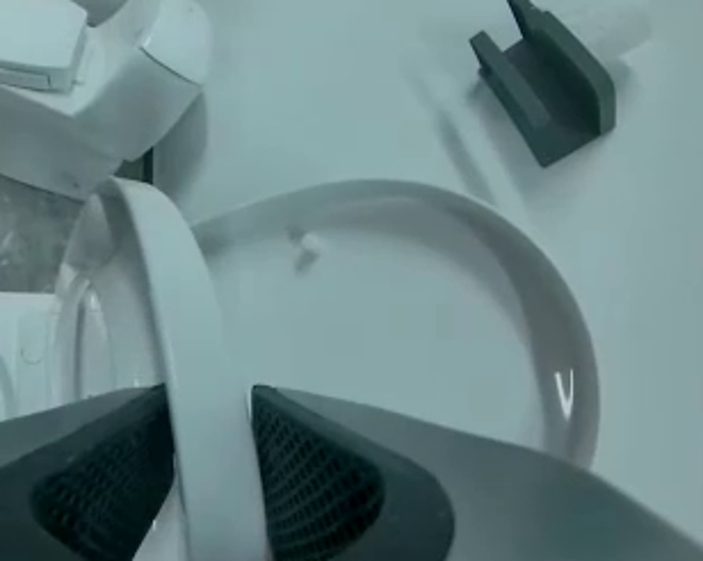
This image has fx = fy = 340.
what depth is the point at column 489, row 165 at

~16.4 in.

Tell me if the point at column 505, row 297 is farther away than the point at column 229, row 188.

No.

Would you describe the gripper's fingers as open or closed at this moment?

Mostly closed, with a narrow gap

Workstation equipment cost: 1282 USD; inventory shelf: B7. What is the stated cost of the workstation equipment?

1282 USD

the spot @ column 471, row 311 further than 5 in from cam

Yes.

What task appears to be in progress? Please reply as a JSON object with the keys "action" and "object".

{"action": "gripping or positioning", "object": "white curved item"}

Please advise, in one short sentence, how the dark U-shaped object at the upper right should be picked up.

Grasp it by one of its upright walls and lift it gently.

